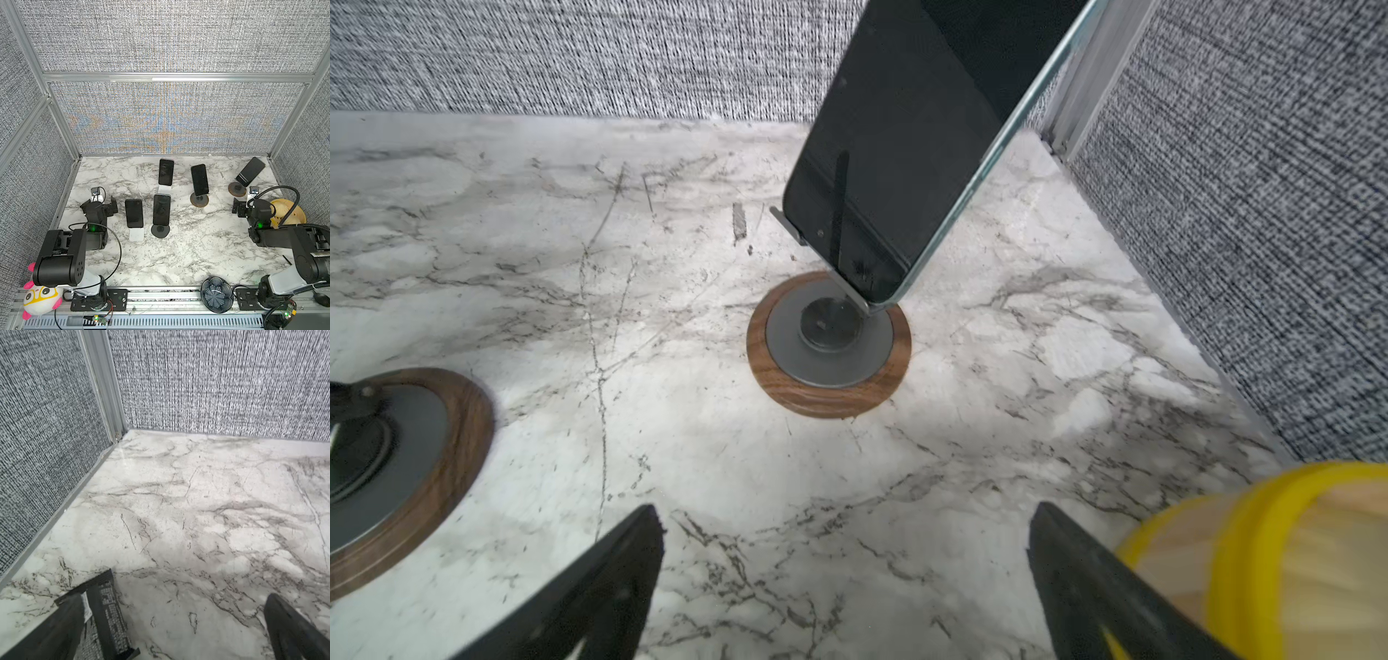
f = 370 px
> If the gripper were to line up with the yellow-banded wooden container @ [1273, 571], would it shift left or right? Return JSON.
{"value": "right"}
